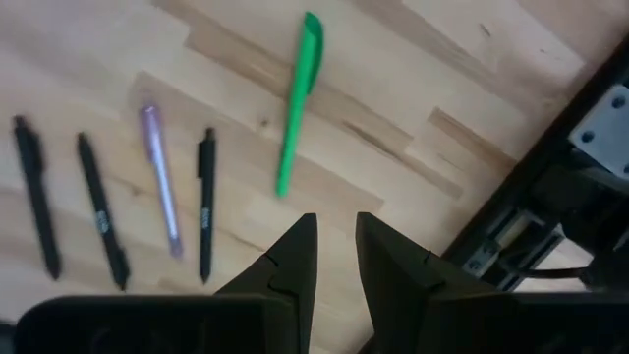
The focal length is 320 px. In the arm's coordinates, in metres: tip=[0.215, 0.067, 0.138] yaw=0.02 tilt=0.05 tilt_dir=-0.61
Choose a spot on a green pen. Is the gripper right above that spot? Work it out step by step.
Green pen: pixel (299, 103)
Spot straight below the gripper: (319, 125)
Offset right in the picture ≈ -0.016 m
Offset up in the picture ≈ 0.018 m
Picture right, in the arm's axes = (cos(yaw), sin(yaw)) = (cos(0.02), sin(0.02)) = (1.000, 0.020)
Picture up, in the arm's axes = (-sin(yaw), cos(yaw)) = (-0.020, 1.000)
Move = offset right · picture right + offset up · picture up = -0.016 · (1.000, 0.020) + 0.018 · (-0.020, 1.000) = (-0.016, 0.018) m
Target = tip + move = (0.215, 0.067) + (-0.016, 0.018) = (0.199, 0.085) m
Distance to move = √((-0.016)² + 0.018²) = 0.024 m
Lined up (within 0.02 m)? 0.024 ≥ 0.02, so no
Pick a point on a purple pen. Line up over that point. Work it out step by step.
Purple pen: pixel (161, 177)
Spot straight below the gripper: (319, 125)
Offset right in the picture ≈ -0.123 m
Offset up in the picture ≈ -0.037 m
Picture right, in the arm's axes = (cos(yaw), sin(yaw)) = (cos(0.02), sin(0.02)) = (1.000, 0.020)
Picture up, in the arm's axes = (-sin(yaw), cos(yaw)) = (-0.020, 1.000)
Move = offset right · picture right + offset up · picture up = -0.123 · (1.000, 0.020) + (-0.037) · (-0.020, 1.000) = (-0.122, -0.039) m
Target = tip + move = (0.215, 0.067) + (-0.122, -0.039) = (0.093, 0.028) m
Distance to move = √((-0.122)² + (-0.039)²) = 0.128 m
Lined up before moving (within 0.02 m)? 0.128 ≥ 0.02, so no
